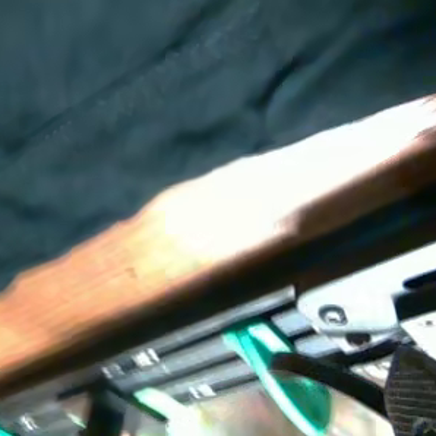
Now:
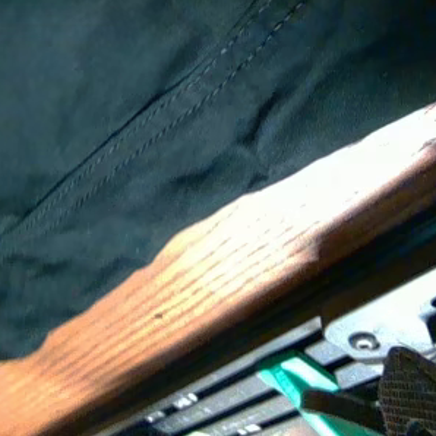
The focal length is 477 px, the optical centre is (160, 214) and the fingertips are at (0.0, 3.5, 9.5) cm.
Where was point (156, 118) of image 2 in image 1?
[172, 66]
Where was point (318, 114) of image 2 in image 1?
[334, 86]
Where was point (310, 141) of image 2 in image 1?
[321, 111]
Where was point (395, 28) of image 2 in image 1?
[425, 12]
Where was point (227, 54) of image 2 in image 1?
[255, 14]
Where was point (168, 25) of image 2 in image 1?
out of view
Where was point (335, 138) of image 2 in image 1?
[346, 111]
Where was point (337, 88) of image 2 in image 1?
[358, 62]
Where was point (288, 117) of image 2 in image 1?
[304, 85]
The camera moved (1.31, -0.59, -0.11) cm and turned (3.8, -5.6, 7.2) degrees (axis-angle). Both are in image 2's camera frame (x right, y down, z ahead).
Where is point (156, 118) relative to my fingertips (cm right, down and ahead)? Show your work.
Match in image 1: (172, 66)
Lens distortion: small
With the camera's turn undone = (172, 66) rotated by (-3.8, 5.6, -7.2) degrees = (202, 96)
Disparity in x = 202 - 156 = 46 px
Pixels from centre = 202 - 160 = 42 px
Depth = (focal length · move right - pixels from centre · move ahead) / disparity = (477 · 1.31 - 42 · (-0.11)) / 46 = (624.87 - (-4.62)) / 46 = 629.49 / 46 = 13.7 cm
Right of the camera = (x - centre x) · depth / focal length = (156 - 160) · 13.7 / 477 = -0.1 cm
Down from the camera = (y - centre y) · depth / focal length = (118 - 214) · 13.7 / 477 = -2.8 cm
From the fingertips = (right, down, depth) - fingertips = (-0.1, -2.8, 13.7) - (0.0, 3.5, 9.5) = (-0.1, -6.3, 4.2) cm
Is that point where the fingertips would close? no
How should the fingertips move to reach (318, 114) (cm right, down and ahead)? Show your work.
Match in image 1: (334, 86)
Lens distortion: small
With the camera's turn undone = (334, 86) rotated by (-3.8, 5.6, -7.2) degrees = (369, 91)
Disparity in x = 369 - 318 = 51 px
Pixels from centre = 369 - 160 = 209 px
Depth = (focal length · move right - pixels from centre · move ahead) / disparity = (477 · 1.31 - 209 · (-0.11)) / 51 = (624.87 - (-22.99)) / 51 = 647.86 / 51 = 12.7 cm
Right of the camera = (x - centre x) · depth / focal length = (318 - 160) · 12.7 / 477 = 4.2 cm
Down from the camera = (y - centre y) · depth / focal length = (114 - 214) · 12.7 / 477 = -2.7 cm
From the fingertips = (right, down, depth) - fingertips = (4.2, -2.7, 12.7) - (0.0, 3.5, 9.5) = (4.2, -6.2, 3.2) cm
Is that point where the fingertips would close? no
